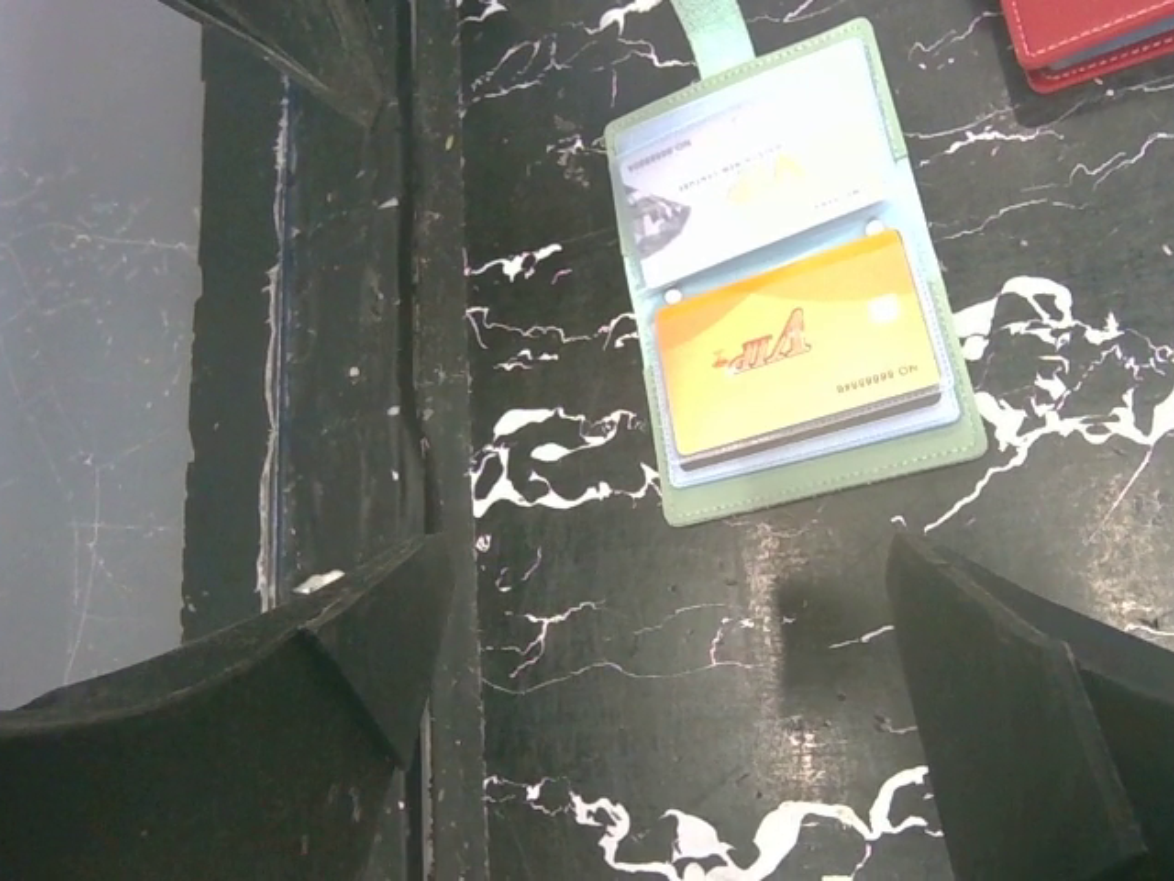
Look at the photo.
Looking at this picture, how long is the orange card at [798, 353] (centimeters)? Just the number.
8.6
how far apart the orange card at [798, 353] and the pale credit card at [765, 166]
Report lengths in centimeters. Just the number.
6.9
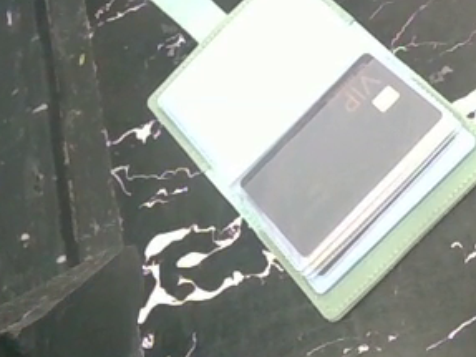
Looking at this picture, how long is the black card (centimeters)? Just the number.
8.5
